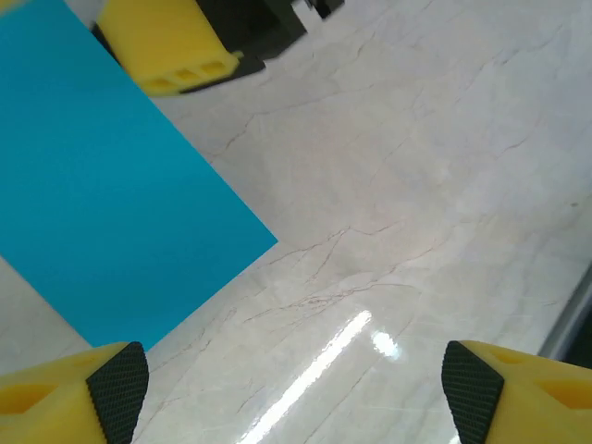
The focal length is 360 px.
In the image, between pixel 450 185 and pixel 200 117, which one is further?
pixel 450 185

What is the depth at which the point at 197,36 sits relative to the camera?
0.421 ft

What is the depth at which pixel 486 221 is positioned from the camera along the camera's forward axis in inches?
10.37

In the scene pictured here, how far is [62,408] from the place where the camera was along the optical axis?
61 millimetres

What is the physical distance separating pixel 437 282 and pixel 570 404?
0.173 m

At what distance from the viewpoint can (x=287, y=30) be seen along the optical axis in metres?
0.121

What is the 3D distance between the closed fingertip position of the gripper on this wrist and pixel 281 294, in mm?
105

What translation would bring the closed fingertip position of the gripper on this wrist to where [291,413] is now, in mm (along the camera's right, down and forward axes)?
(0, 64, 95)

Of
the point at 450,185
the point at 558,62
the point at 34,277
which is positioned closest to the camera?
the point at 34,277

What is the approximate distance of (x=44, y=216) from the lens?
15.5 centimetres

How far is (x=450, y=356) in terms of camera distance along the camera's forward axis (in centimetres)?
8.9

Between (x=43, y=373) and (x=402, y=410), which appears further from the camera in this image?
(x=402, y=410)

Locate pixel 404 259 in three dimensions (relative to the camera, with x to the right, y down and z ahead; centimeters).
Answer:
(7.2, 2.3, 23.1)

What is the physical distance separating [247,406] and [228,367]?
22mm

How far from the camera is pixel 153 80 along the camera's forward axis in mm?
139

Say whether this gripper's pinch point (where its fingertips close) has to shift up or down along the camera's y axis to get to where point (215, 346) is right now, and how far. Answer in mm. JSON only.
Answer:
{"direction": "down", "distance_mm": 26}

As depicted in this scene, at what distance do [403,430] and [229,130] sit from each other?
0.654ft

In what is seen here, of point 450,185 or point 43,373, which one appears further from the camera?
point 450,185

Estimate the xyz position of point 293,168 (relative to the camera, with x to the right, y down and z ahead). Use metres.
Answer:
(0.002, -0.032, 0.214)

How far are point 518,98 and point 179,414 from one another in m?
0.341

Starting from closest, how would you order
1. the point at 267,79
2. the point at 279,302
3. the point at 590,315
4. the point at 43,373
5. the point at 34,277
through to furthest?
the point at 43,373 < the point at 34,277 < the point at 279,302 < the point at 267,79 < the point at 590,315

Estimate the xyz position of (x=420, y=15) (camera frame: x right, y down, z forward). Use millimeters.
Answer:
(100, -161, 278)

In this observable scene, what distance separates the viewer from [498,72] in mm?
300

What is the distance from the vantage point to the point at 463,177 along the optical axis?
10.37 inches

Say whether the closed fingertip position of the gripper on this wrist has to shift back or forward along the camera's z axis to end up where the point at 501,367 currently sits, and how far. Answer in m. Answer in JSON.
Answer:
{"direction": "back", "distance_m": 0.021}

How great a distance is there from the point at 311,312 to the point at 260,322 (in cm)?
3.0

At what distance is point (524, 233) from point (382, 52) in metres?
0.173
